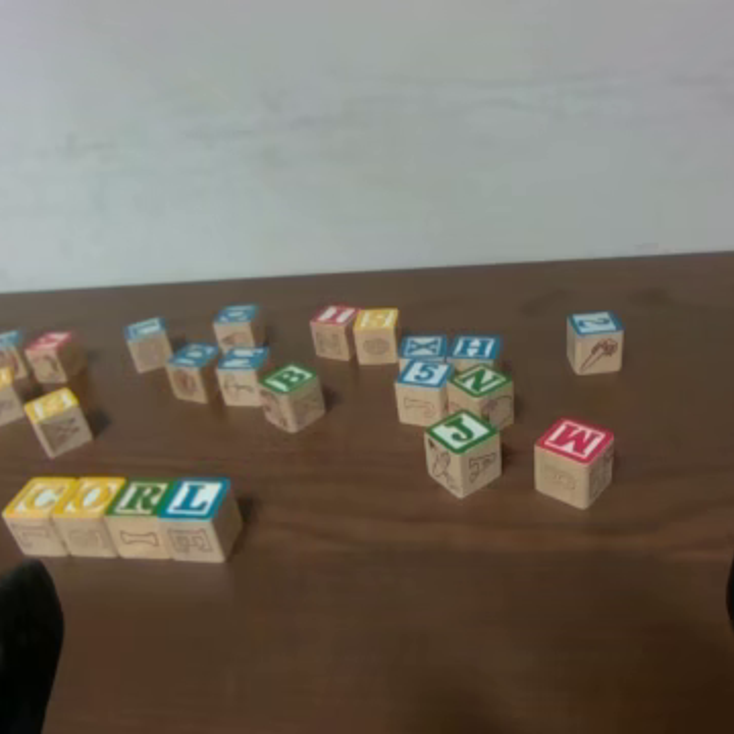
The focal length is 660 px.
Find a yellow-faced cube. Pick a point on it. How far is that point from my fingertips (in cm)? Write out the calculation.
Where the fingertips would meet: pixel (373, 607), depth ≈ 9.5 cm
Yellow-faced cube: pixel (80, 512), depth ≈ 33.9 cm
Ahead = object depth - fingertip depth = 33.9 - 9.5 = 24.4 cm
Right of the fingertips ≈ -15.1 cm
Down from the fingertips ≈ 4.2 cm
Total distance = sqrt(ahead^2 + right^2 + down^2) = sqrt(24.4^2 + (-15.1)^2 + 4.2^2) = 29.0 cm
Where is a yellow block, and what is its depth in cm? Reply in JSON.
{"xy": [47, 490], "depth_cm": 35.9}
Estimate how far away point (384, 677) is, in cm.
27.0
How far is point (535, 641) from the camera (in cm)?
27.5
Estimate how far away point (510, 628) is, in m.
0.282
